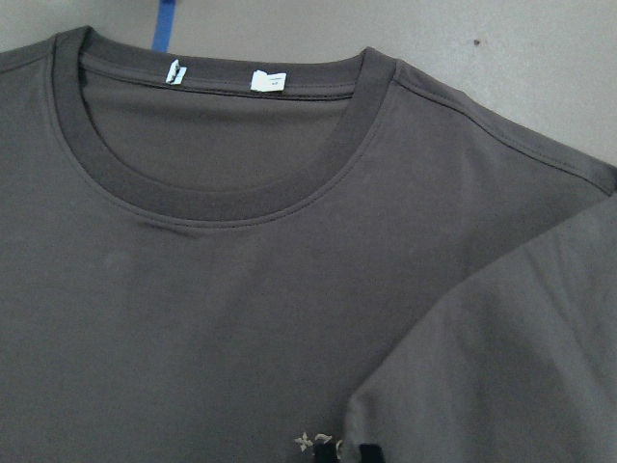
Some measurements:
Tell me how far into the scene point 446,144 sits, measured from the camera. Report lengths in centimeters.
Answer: 24.3 cm from the camera.
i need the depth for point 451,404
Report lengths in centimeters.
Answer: Close to 20.6 cm.
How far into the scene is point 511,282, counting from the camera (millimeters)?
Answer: Maybe 220 mm.
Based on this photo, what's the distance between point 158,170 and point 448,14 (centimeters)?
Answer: approx 19.2 cm
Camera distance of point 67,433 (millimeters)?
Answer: About 213 mm.
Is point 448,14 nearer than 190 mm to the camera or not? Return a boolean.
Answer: false
